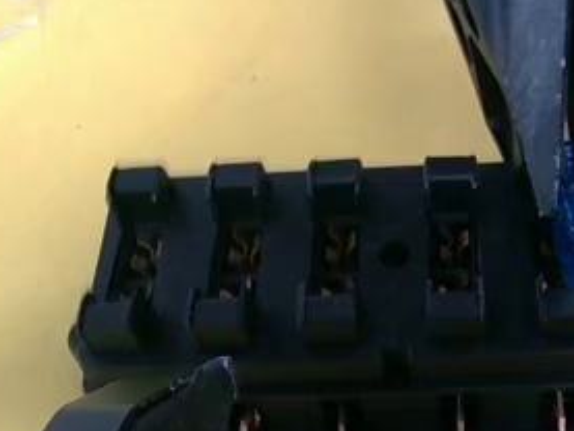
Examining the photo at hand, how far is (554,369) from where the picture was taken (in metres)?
0.104

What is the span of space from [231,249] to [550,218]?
0.161ft

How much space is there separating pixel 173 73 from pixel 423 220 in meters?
0.084

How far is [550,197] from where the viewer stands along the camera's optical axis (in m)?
0.102

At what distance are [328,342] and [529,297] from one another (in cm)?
2.8

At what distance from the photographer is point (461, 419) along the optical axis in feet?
0.374

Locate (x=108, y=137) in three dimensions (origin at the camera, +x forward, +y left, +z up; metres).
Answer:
(0.175, 0.035, 0.015)

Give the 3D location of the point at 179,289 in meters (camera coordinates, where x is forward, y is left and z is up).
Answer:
(0.123, 0.015, -0.011)

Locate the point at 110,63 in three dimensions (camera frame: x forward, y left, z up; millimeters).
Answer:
(189, 37, 32)

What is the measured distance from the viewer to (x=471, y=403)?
0.116 metres

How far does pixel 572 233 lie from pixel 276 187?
49 mm

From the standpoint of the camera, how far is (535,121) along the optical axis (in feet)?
0.326

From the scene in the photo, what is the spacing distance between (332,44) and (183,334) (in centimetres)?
8.7

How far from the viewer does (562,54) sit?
98 mm

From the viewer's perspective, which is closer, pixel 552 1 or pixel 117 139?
pixel 552 1

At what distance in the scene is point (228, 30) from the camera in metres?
0.190

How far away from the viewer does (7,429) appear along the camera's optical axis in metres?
0.138

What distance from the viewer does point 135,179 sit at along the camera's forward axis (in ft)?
0.426

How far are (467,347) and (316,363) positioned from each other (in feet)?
0.068
